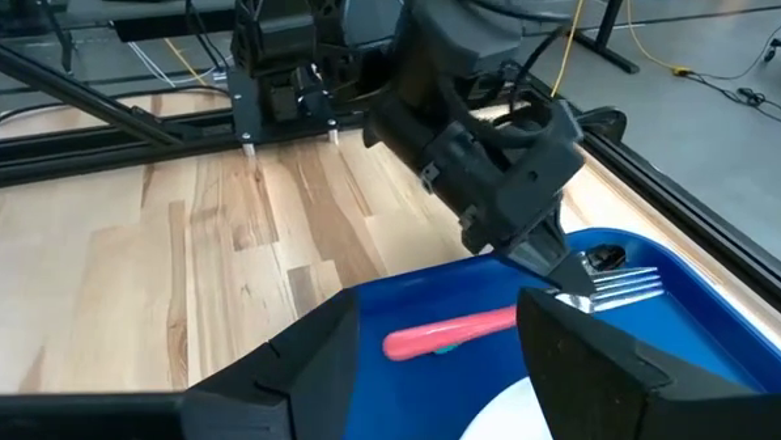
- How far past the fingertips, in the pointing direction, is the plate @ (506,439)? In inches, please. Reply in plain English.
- The plate @ (506,439) lies ahead of the gripper tips, along the gripper axis, by 4.1 inches.
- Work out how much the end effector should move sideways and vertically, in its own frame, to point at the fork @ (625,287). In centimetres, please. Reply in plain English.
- Aligning the claw with the fork @ (625,287) in the gripper's own frame takes 19.0 centimetres right and 12.7 centimetres down.
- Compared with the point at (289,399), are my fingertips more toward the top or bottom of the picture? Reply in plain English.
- The fingertips are closer to the top edge than the point at (289,399).
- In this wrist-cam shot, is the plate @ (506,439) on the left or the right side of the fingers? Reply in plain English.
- Measured against the claw, the plate @ (506,439) lies right.
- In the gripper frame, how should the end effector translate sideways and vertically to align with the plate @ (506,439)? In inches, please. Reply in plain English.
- To line the gripper up with the plate @ (506,439) in its own frame, it should move 2.1 inches right and 6.2 inches down.
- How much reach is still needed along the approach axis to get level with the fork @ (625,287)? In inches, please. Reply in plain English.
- In the pointing direction, the distance still to close between the jaws and the fork @ (625,287) is 9.8 inches.
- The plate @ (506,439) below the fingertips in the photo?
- Yes.
